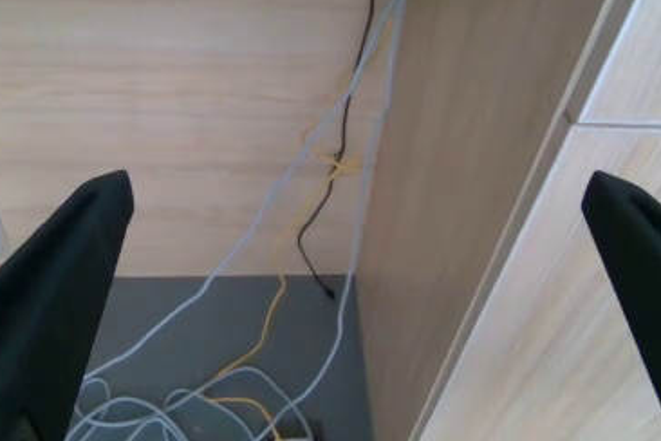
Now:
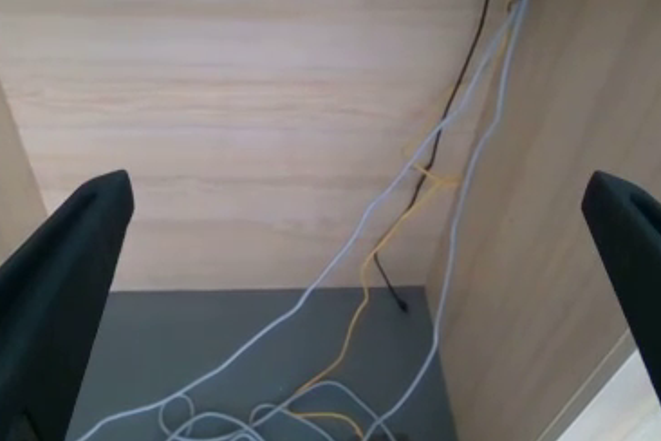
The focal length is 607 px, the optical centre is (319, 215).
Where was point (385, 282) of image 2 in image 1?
[310, 270]
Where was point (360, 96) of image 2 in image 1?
[262, 81]
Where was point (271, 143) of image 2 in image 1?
[179, 128]
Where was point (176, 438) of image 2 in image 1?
[88, 421]
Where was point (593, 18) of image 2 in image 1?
out of view
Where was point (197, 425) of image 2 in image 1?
[111, 409]
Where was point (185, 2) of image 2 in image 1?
out of view
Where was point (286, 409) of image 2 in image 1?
[201, 394]
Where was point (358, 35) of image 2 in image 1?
[251, 18]
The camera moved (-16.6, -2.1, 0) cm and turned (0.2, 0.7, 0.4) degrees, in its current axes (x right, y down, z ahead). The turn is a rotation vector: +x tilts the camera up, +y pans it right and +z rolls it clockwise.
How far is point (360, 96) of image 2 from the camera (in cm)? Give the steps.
Same point in image 1: (262, 81)
Lens distortion: small
Without the rotation = (262, 81) rotated by (-0.2, -0.7, -0.4) degrees = (254, 83)
Disparity in x = 254 - 360 = -106 px
Pixels from centre = 254 - 319 = -65 px
Depth = (focal length * move right - pixels from centre * move ahead) / disparity = (607 * (-16.6) - (-65) * 0) / (-106) = (-10076.2 - 0) / (-106) = -10076.2 / (-106) = 95.1 cm
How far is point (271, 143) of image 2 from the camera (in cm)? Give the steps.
Same point in image 1: (179, 128)
Lens distortion: small
Without the rotation = (179, 128) rotated by (-0.2, -0.7, -0.4) degrees = (171, 131)
Disparity in x = 171 - 271 = -100 px
Pixels from centre = 171 - 319 = -148 px
Depth = (focal length * move right - pixels from centre * move ahead) / disparity = (607 * (-16.6) - (-148) * 0) / (-100) = (-10076.2 - 0) / (-100) = -10076.2 / (-100) = 100.8 cm
